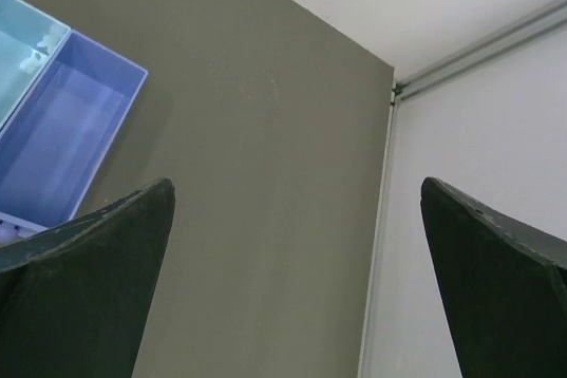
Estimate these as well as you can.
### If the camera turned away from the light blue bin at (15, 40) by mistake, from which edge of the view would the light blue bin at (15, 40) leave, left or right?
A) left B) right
A

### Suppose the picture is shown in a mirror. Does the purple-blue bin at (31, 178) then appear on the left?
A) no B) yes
A

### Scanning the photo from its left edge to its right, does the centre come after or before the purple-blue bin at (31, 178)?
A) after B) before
A

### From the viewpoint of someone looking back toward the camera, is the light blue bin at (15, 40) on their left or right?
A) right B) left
A

